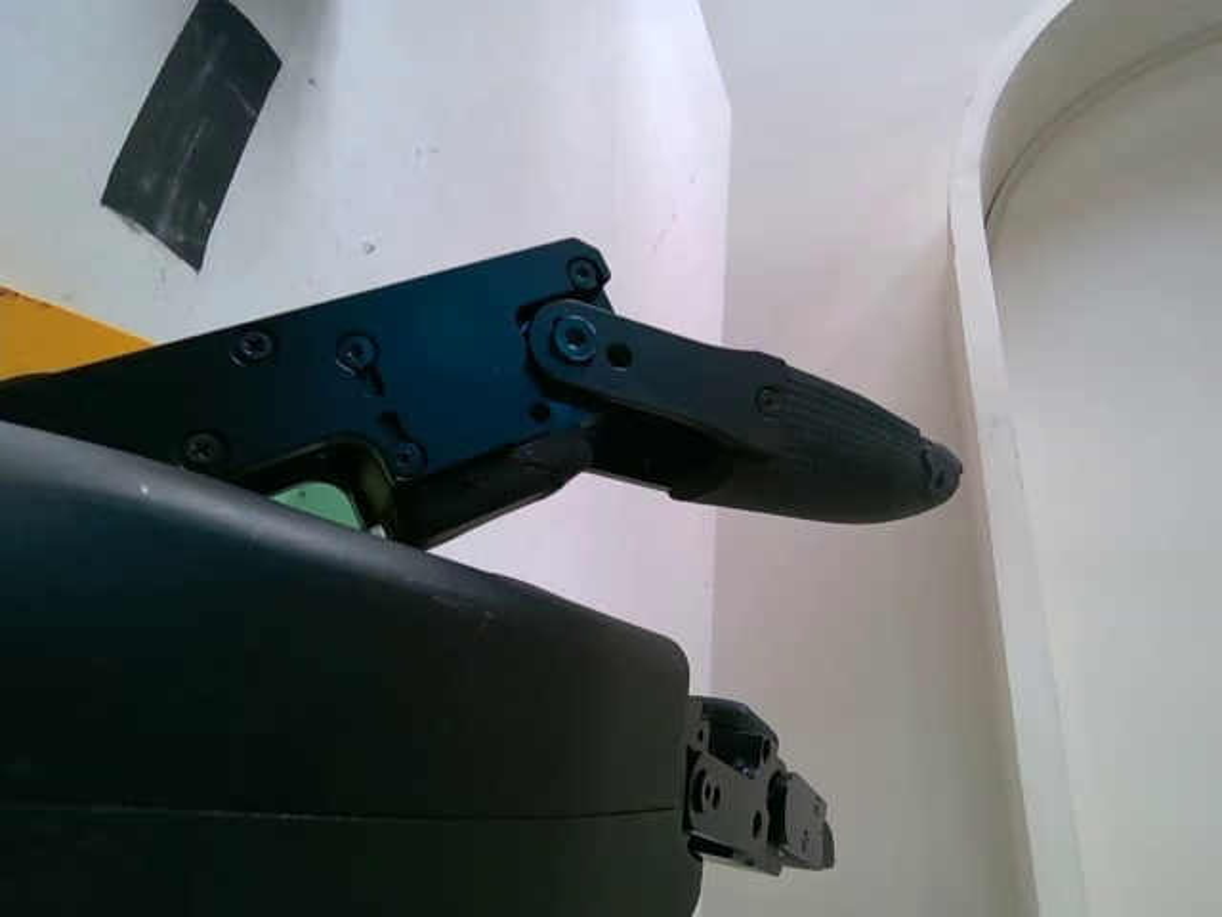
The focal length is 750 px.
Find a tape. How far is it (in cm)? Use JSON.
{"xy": [193, 127], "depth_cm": 20.8}
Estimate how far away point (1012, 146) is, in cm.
73.2
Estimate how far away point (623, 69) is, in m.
0.578
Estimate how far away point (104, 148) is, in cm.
18.3
